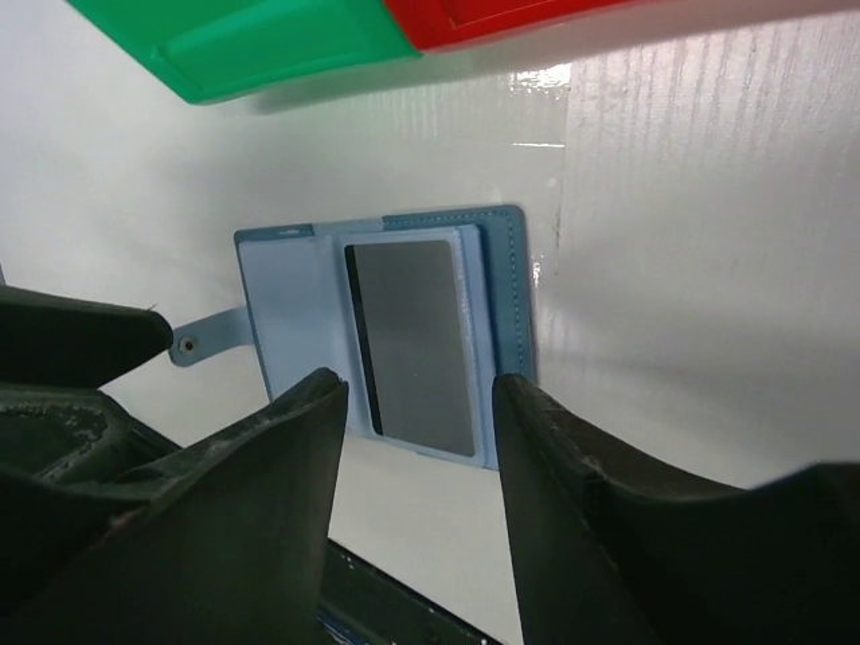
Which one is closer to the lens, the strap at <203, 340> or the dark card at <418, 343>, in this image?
I'd say the dark card.

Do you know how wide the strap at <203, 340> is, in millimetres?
About 18mm across.

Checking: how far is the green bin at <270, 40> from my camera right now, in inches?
The green bin at <270, 40> sits about 6.8in away.

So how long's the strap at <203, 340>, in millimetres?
It's about 41mm long.

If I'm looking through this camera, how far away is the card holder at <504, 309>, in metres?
Estimated at 0.186m.

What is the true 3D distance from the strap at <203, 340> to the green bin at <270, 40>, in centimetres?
About 13.8cm, straight-line.

